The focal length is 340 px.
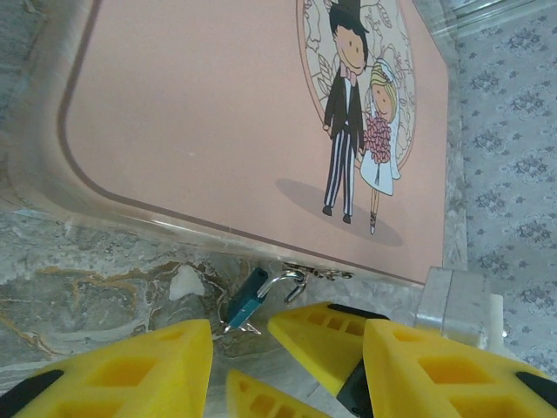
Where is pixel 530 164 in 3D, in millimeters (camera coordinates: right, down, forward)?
(448, -79, 596)

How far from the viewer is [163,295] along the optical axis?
0.17 meters

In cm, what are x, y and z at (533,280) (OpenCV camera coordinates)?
(44.1, 12.3, 58.0)

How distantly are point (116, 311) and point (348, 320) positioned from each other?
0.363 feet

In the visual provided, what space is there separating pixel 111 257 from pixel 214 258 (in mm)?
59

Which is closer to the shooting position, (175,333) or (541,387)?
(541,387)

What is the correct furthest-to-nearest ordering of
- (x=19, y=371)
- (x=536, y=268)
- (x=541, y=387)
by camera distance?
(x=536, y=268)
(x=19, y=371)
(x=541, y=387)

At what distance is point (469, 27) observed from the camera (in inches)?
25.87

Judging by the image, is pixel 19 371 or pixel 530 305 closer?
pixel 19 371

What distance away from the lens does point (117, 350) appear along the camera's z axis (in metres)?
0.07

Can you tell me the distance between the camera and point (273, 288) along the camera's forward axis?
233 mm

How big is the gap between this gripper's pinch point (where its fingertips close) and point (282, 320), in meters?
0.10

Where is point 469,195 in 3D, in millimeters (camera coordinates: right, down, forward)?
(373, -26, 655)

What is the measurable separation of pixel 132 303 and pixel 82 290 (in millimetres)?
24

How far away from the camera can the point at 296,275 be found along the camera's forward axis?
7.60 inches

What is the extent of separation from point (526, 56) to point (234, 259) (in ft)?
2.28

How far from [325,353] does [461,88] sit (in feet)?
2.27

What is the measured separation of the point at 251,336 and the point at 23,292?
0.13 meters

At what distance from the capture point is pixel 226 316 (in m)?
0.20

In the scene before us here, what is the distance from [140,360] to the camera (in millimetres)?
72

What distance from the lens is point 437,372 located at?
71mm

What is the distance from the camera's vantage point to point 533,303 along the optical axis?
22.76 inches

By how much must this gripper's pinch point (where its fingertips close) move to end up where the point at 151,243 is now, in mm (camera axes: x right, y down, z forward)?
(-64, -17, 77)

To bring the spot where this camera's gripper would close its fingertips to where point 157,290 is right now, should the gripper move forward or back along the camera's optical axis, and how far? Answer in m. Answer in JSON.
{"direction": "forward", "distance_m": 0.078}

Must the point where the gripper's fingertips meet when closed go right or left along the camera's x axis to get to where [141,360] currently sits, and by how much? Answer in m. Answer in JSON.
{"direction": "left", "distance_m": 0.031}

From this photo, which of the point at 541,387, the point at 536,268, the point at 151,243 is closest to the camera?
the point at 541,387
